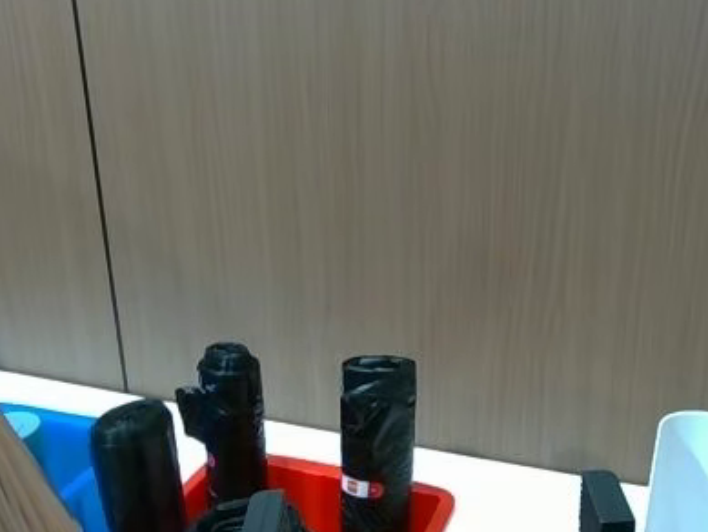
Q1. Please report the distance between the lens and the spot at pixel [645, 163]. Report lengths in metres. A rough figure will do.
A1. The camera is 0.50 metres from the spot at pixel [645, 163].

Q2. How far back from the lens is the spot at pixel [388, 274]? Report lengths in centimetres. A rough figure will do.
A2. The camera is 61 centimetres from the spot at pixel [388, 274].

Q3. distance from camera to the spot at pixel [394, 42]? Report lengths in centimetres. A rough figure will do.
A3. The depth is 55 centimetres.

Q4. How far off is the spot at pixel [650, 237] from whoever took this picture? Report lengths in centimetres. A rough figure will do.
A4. Maybe 51 centimetres.

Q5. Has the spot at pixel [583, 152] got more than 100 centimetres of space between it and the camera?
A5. No

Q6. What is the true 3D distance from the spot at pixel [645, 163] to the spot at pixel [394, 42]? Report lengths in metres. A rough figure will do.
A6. Estimated: 0.21 metres.

